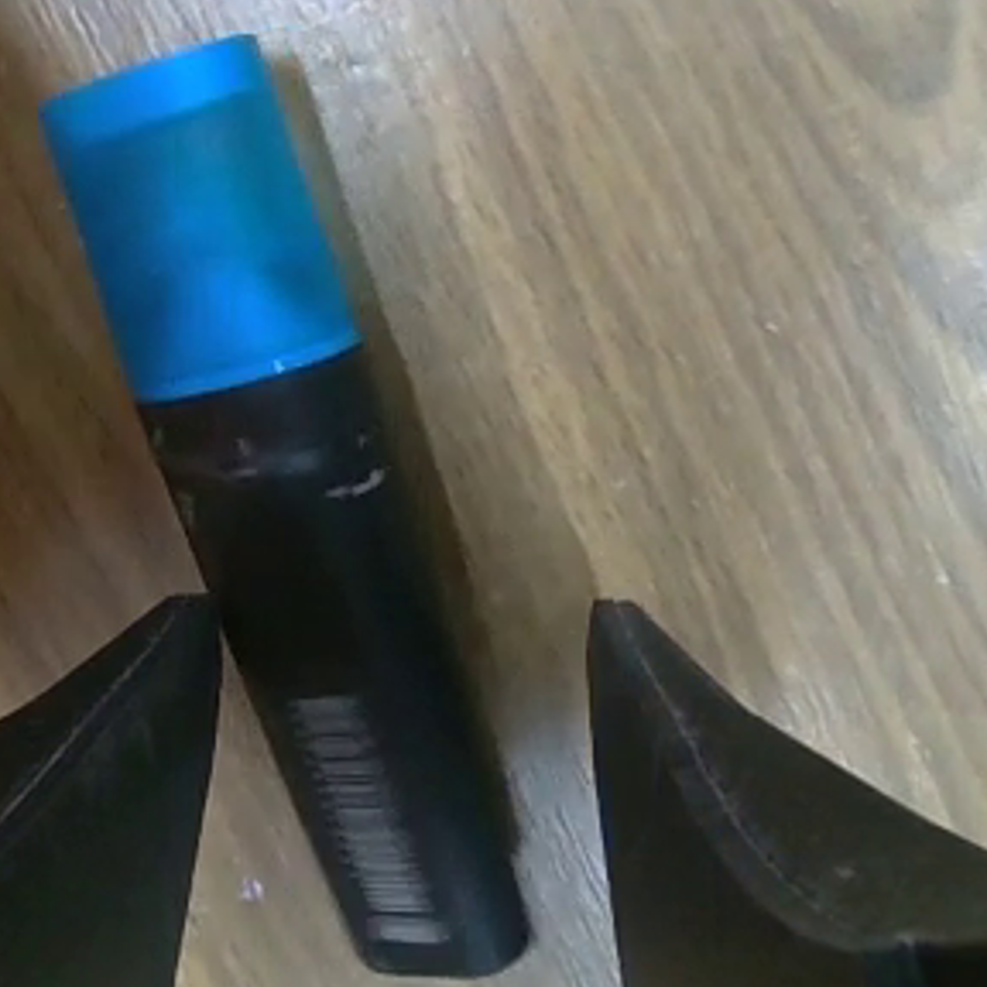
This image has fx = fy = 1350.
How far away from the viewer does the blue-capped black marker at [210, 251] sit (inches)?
Approximately 5.1 inches.

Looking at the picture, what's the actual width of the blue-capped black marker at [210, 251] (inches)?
Approximately 0.9 inches.

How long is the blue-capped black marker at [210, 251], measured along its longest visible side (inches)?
Approximately 4.2 inches.

